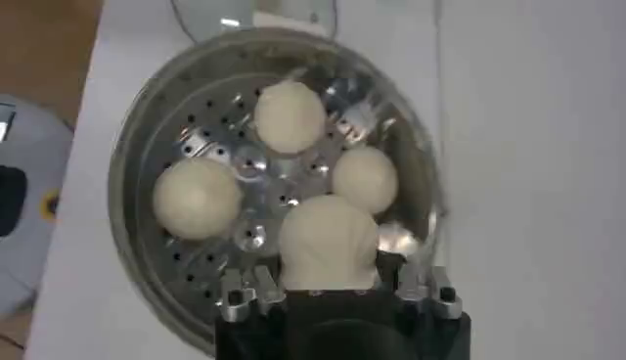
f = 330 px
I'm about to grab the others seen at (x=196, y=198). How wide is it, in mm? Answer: The others seen at (x=196, y=198): about 75 mm.
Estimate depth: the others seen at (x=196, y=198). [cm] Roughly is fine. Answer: 27 cm from the camera.
